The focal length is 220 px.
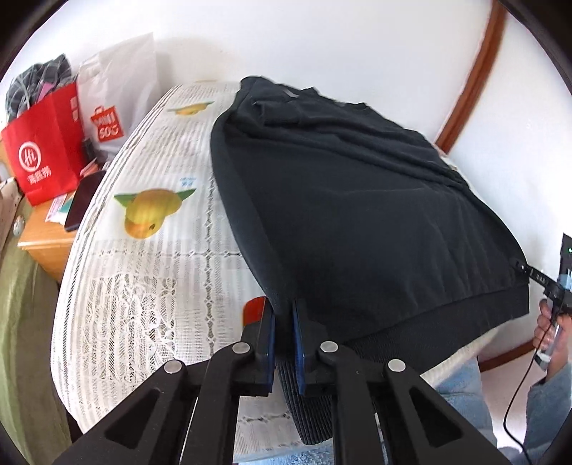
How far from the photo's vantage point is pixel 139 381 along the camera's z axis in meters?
0.10

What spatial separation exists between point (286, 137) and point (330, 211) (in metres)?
0.14

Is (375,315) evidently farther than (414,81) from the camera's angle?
No

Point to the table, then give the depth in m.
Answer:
(150, 272), 0.141 m

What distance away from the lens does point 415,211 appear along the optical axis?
0.809ft

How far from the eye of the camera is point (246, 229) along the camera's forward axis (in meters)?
0.14

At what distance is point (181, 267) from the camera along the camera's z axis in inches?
5.94

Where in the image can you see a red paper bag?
(43, 150)

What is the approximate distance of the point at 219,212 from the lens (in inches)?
7.47

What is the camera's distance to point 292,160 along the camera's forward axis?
0.25 meters

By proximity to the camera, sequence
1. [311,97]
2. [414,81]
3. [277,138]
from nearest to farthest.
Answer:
[277,138] < [311,97] < [414,81]

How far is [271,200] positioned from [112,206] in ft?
0.53

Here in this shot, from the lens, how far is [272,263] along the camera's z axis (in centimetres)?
13.3

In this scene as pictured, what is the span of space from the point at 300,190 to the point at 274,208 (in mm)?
40

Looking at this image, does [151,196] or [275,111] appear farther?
[275,111]

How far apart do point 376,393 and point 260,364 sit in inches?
1.73

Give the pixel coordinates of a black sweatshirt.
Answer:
[350,200]

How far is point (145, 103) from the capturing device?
1.223ft

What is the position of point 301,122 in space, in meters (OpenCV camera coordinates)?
(0.030, -0.190, 0.294)

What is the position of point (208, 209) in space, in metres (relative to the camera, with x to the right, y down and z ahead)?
(-0.067, -0.035, 0.189)

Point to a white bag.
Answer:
[118,89]
